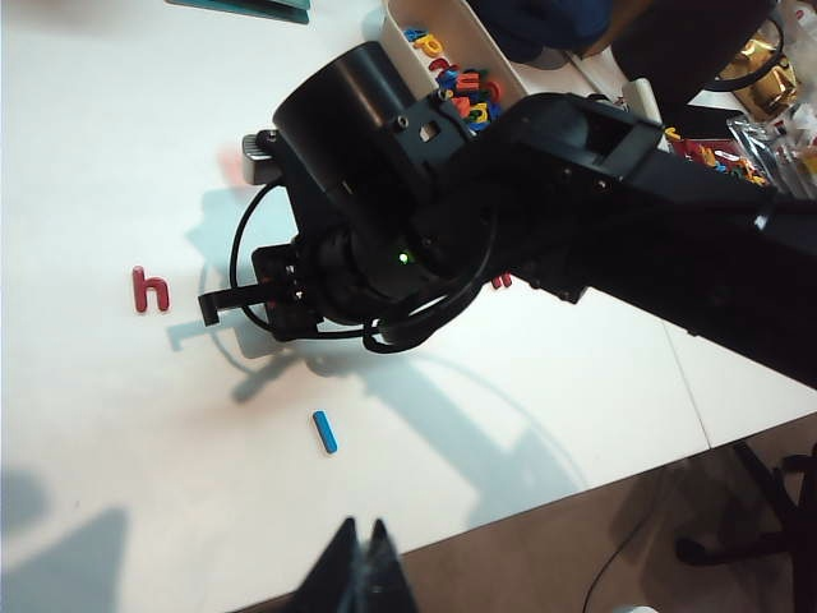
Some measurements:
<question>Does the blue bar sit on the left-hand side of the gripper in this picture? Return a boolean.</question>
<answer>true</answer>
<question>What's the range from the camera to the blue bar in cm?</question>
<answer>42</answer>
